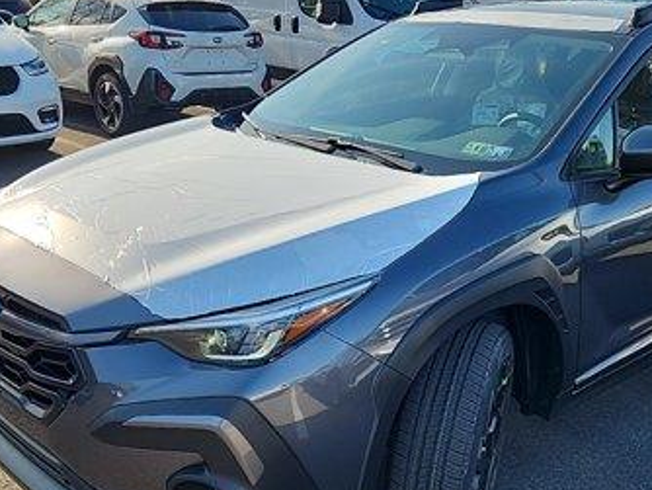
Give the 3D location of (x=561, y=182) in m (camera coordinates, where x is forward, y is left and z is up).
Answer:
(2.69, -0.76, 0.20)

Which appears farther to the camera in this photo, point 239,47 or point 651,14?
point 239,47

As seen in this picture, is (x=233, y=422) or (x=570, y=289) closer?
(x=233, y=422)

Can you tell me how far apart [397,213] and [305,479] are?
766 millimetres

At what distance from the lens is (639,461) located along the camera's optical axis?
10.4 ft

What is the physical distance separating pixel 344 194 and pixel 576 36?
131 centimetres

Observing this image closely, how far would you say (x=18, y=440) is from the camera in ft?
7.72

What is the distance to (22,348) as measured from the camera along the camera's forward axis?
224 centimetres

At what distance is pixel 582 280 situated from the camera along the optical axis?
274cm

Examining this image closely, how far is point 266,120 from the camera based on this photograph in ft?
11.3

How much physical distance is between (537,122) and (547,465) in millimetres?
1293

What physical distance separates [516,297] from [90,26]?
8760mm

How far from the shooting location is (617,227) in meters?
2.85

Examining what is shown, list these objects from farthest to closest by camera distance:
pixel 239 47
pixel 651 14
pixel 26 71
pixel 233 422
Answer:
1. pixel 239 47
2. pixel 26 71
3. pixel 651 14
4. pixel 233 422

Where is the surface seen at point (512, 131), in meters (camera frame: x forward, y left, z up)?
(2.89, -0.64, 0.39)

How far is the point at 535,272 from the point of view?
2.53 m

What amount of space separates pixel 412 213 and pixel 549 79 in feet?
3.31

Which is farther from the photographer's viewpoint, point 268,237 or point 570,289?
point 570,289

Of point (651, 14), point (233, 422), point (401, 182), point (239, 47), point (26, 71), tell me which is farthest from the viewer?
point (239, 47)

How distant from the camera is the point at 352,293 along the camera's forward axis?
2.13 meters

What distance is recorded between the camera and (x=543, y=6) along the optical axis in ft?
12.0

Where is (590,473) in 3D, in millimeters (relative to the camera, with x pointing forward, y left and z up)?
(3095, -987, -852)

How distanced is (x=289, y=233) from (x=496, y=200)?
66 centimetres
